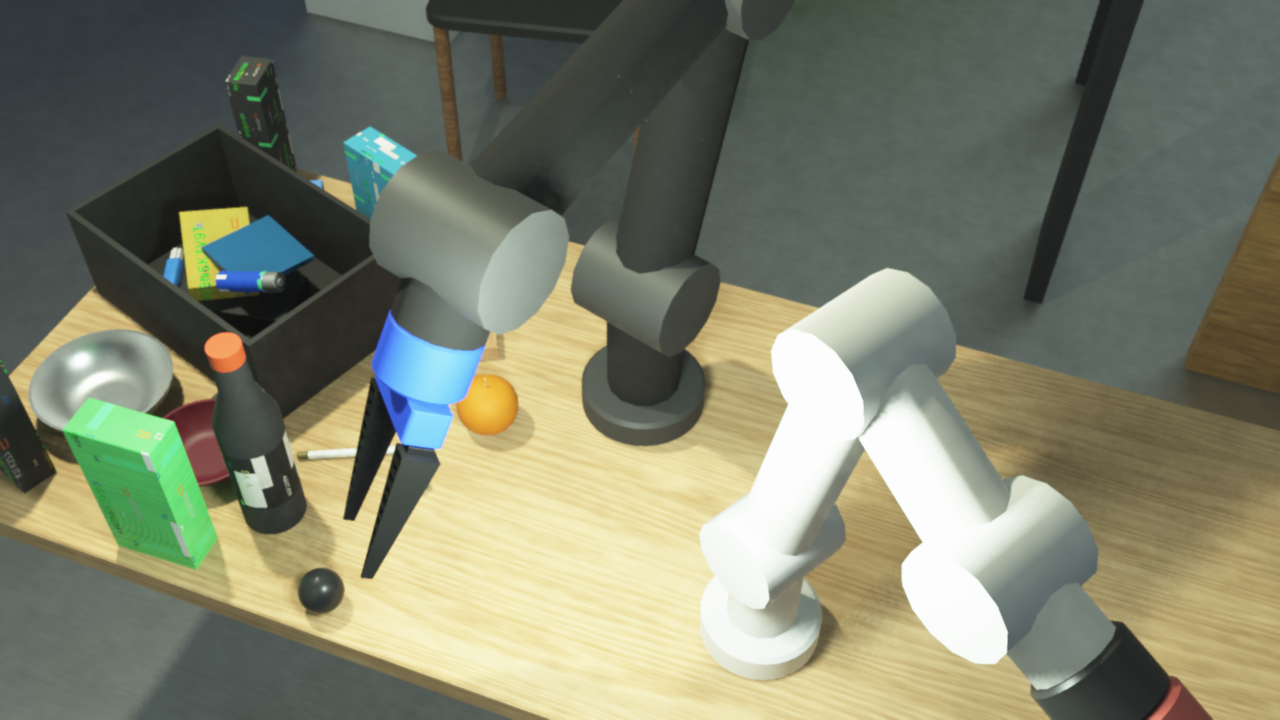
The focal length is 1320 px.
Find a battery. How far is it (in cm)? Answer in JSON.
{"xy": [250, 281], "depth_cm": 133.3}
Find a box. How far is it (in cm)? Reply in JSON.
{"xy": [260, 108], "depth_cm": 146.2}
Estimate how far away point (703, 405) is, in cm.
136.1
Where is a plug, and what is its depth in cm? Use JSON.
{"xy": [174, 266], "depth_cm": 143.1}
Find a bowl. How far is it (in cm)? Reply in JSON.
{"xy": [101, 375], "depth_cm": 138.0}
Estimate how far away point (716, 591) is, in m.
1.178
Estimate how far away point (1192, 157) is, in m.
2.897
